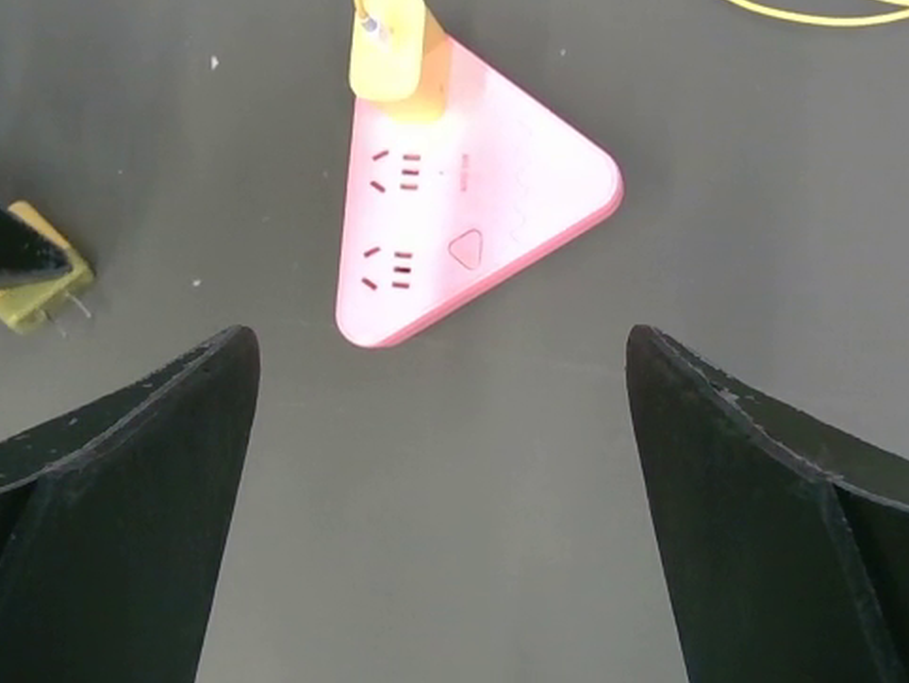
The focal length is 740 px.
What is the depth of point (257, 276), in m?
0.349
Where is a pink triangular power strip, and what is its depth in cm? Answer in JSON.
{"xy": [466, 197], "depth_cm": 30.8}
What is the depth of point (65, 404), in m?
0.348
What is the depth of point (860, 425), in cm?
33.3
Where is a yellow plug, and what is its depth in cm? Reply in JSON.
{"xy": [398, 59], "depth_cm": 27.5}
